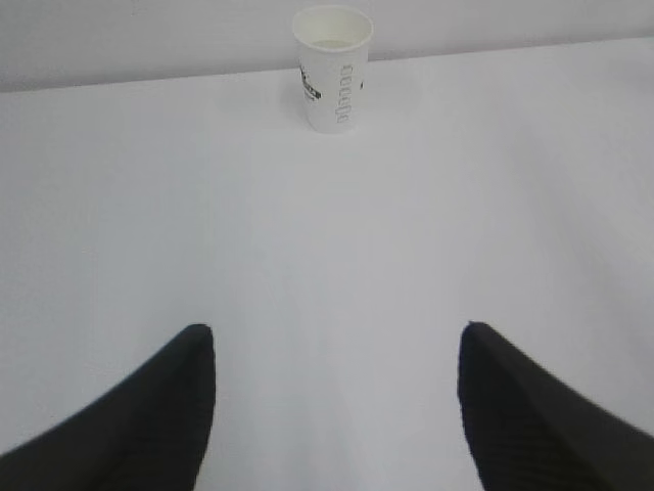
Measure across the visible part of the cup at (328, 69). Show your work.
True size ≈ 6.7 cm
Edges: (299, 69), (364, 69)
Size in pixels = 364 − 299 = 65 px
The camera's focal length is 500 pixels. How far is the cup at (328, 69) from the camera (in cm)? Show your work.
Depth = focal length × true size / size in pixels = 500 × 6.7 / 65 = 51.5 cm
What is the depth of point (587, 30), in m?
0.720
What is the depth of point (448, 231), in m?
0.484
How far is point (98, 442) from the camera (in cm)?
7.2
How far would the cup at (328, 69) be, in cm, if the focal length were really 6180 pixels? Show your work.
Depth = focal length × true size / size in pixels = 6180 × 6.7 / 65 = 637.0 cm
